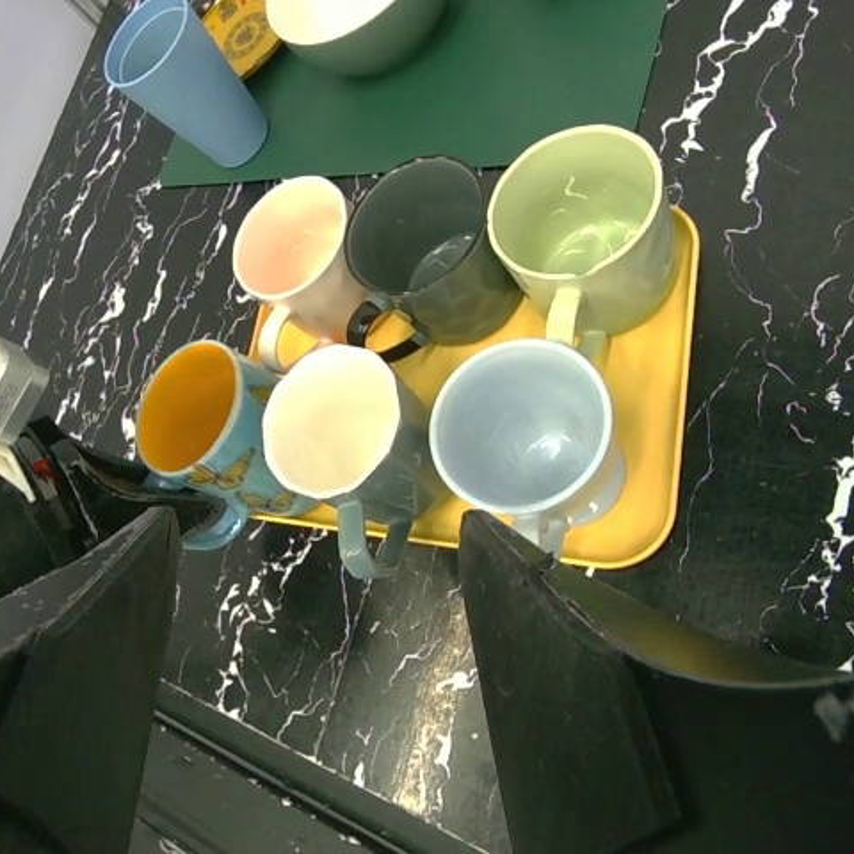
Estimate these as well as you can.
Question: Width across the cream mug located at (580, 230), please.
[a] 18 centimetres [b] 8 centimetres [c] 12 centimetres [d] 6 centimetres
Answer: b

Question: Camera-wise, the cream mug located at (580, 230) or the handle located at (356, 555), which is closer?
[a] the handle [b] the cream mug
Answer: a

